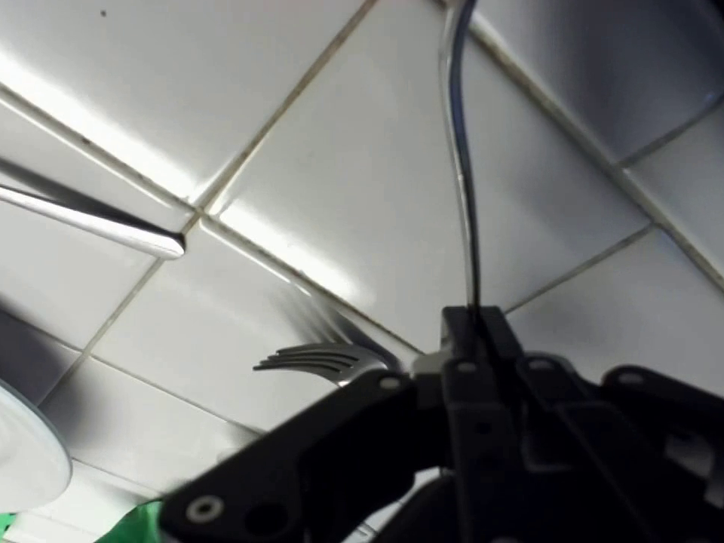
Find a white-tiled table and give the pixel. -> <342, 210>
